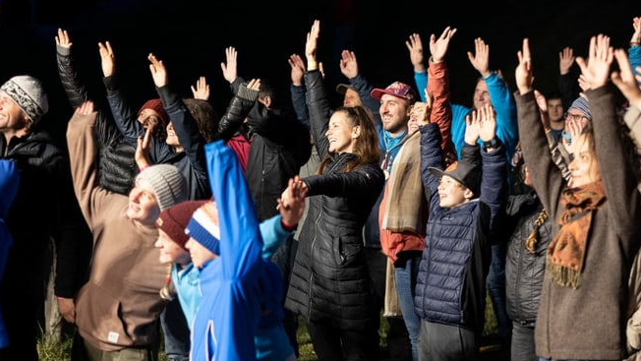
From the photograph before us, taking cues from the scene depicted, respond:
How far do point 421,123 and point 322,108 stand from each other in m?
1.15

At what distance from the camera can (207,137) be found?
24.1 ft

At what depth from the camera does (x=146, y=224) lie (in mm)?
5556

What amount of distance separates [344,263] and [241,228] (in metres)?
2.02

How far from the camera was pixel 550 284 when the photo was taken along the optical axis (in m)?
5.13

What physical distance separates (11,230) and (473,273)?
235cm

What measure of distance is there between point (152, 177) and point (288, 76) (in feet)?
51.3

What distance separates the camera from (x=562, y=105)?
29.5ft

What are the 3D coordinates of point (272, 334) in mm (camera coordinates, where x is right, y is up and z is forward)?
(-202, -653, 4988)

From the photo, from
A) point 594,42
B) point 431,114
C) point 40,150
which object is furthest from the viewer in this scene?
point 431,114

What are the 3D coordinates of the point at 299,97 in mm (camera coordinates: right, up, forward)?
(-171, 670, 9533)

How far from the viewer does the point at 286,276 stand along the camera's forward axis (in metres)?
8.13

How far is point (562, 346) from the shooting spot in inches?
196

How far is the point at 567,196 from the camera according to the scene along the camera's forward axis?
16.6ft

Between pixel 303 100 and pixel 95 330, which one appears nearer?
pixel 95 330

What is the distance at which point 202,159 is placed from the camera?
673 cm

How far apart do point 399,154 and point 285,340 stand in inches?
94.3

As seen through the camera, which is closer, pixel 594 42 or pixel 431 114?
pixel 594 42

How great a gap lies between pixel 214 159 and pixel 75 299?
5.71ft

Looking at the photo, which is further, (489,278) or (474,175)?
(489,278)

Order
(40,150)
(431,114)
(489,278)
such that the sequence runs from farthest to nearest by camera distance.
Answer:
(489,278) → (431,114) → (40,150)

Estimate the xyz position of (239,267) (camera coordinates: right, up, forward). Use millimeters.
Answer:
(-324, -345, 4700)

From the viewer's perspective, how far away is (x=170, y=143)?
7419 mm
